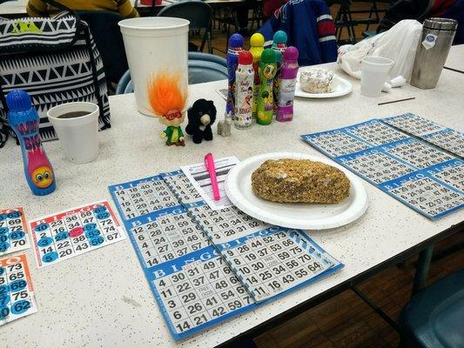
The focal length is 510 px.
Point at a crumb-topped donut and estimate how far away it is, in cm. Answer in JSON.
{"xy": [299, 182], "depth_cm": 74.4}
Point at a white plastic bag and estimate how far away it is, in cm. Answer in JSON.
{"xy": [385, 48], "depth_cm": 128.7}
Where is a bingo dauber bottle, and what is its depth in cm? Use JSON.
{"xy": [30, 143], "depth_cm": 73.9}
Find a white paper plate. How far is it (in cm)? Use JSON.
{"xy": [293, 210], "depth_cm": 75.5}
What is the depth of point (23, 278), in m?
0.624
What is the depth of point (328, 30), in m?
1.582
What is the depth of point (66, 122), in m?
0.796
